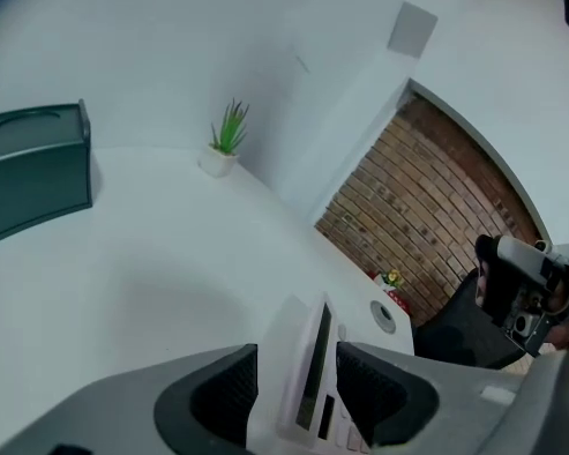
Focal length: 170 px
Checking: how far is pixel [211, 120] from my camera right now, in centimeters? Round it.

36 centimeters, roughly.

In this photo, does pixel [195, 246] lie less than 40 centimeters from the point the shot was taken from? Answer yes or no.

Yes.

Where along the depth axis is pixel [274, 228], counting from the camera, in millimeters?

I'd estimate 290 millimeters.

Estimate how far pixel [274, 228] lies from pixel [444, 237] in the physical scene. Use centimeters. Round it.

Around 100 centimeters, point to point.

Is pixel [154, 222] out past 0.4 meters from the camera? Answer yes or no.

No.

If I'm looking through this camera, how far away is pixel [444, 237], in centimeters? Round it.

I'd estimate 74 centimeters.

